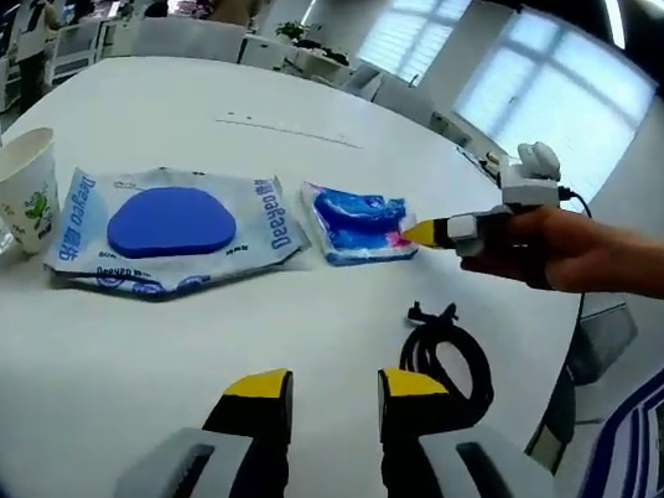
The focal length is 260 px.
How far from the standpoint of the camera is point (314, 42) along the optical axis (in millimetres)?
2603

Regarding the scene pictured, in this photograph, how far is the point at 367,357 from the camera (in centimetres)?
18.5

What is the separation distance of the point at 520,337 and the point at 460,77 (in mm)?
2960

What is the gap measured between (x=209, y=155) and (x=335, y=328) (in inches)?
9.54

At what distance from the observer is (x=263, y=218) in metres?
0.219

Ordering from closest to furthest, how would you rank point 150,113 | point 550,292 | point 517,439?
point 517,439 → point 150,113 → point 550,292

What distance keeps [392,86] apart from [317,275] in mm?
1708

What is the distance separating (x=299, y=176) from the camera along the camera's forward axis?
12.60 inches

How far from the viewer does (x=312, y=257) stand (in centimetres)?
23.4

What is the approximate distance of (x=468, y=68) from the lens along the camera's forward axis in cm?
204.2

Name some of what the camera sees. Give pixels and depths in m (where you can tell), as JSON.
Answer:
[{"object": "paper cup", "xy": [19, 191]}, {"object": "wipes pack", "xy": [167, 228], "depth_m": 0.170}, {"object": "worktop", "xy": [93, 371]}, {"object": "black cable", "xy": [446, 358]}]

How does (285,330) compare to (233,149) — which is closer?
(285,330)

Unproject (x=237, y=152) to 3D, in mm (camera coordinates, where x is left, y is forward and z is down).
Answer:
(120, 301, -122)

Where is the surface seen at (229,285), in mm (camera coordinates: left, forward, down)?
(74, 178, 26)

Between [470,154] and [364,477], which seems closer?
[364,477]

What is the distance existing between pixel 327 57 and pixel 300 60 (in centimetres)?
48.1

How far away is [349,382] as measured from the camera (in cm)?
16.5

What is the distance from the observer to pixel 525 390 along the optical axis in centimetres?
22.4
